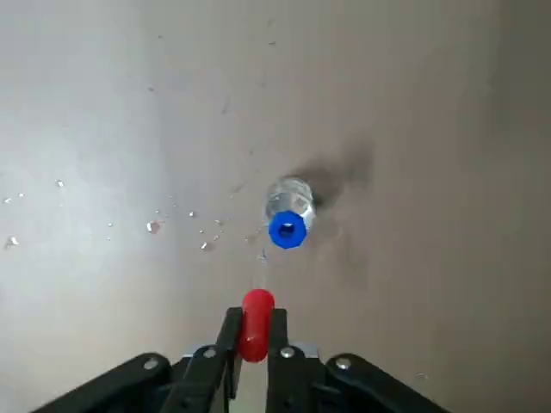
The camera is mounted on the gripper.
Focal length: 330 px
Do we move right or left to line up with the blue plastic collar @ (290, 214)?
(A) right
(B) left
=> (A)
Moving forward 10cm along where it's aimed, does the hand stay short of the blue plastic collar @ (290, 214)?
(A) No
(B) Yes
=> (B)
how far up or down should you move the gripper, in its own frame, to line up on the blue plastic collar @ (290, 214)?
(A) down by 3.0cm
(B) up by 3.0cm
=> (B)
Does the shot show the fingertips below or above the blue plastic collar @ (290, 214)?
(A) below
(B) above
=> (A)
